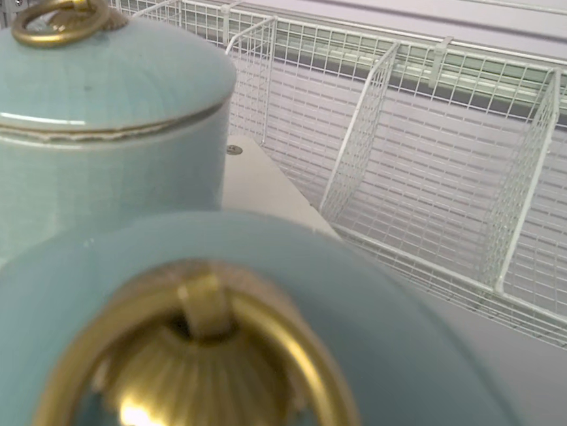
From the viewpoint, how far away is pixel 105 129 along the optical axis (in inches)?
3.52

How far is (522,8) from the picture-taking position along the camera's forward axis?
340mm

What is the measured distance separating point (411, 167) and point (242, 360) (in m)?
0.391

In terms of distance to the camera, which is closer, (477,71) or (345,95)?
(477,71)

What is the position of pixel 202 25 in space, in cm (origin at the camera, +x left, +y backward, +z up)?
(8.8, -44.8, 18.4)

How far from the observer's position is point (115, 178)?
0.097 m

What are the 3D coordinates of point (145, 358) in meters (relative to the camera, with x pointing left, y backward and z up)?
(0.023, -0.070, -0.022)

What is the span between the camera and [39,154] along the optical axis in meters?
0.088

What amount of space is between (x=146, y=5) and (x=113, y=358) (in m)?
0.466

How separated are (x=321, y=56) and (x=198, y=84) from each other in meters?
0.333

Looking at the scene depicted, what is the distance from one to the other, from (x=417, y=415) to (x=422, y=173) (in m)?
0.366

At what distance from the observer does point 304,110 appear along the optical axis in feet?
1.487

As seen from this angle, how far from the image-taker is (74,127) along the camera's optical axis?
0.086 m

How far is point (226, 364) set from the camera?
73 mm

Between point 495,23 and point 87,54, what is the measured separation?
34.6cm

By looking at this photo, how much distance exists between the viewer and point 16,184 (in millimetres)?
93

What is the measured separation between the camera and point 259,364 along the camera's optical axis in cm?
7.4

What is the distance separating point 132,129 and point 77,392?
52 millimetres

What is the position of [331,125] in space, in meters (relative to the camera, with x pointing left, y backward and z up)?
(-0.042, -0.450, 0.081)
